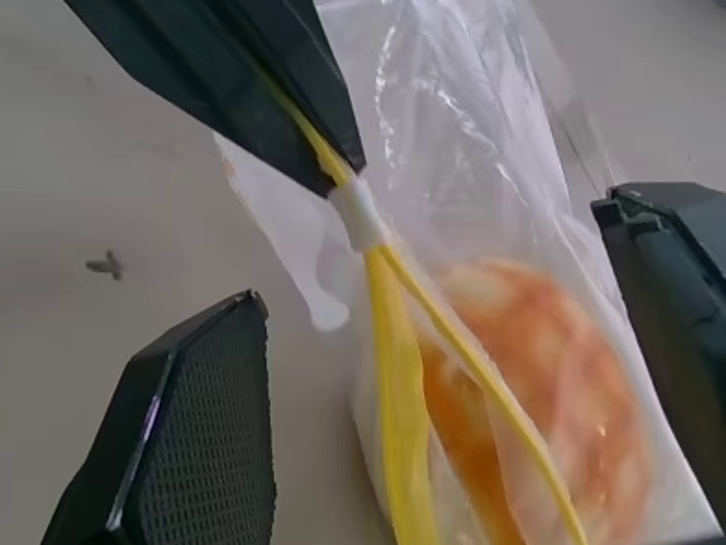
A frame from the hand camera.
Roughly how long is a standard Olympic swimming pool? 50 metres
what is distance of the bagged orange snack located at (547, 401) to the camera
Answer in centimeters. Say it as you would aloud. Sixteen centimetres
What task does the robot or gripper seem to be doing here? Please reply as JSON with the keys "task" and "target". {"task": "reaching for or picking up a bagged item", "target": "clear plastic bag with a round orange-brown item inside"}
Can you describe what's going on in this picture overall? A clear plastic bag holding a round, orange-brown item, possibly bread or a snack, lies on a pale, greyish surface. Black gripper parts come in from the edges, and yellow strips held together by a white band stretch across the view in front of the bag. A small dark mark or bit of debris is on the surface to the left.
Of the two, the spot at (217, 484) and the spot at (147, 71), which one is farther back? The spot at (147, 71)
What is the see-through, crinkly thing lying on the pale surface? A clear plastic bag
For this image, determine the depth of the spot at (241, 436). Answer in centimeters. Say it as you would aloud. Nine centimetres
